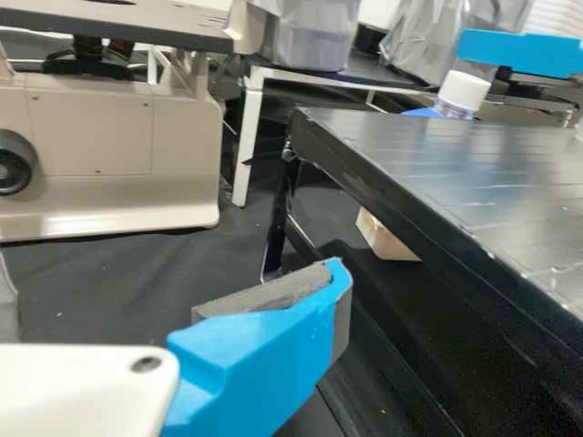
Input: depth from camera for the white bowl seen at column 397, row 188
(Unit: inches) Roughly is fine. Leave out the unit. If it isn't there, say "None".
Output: None
Input: depth of the bottle
(Unit: inches) Roughly is fine. Leave out the unit. If it isn't there, say "None".
Output: 14
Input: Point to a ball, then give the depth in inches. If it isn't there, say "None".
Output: None
Input: Tell me the distance from the viewpoint to the raised black bench seen at column 436, row 183. (Unit: inches) Roughly is fine. Leave out the unit. If it isn't there, say "None".
Output: 8
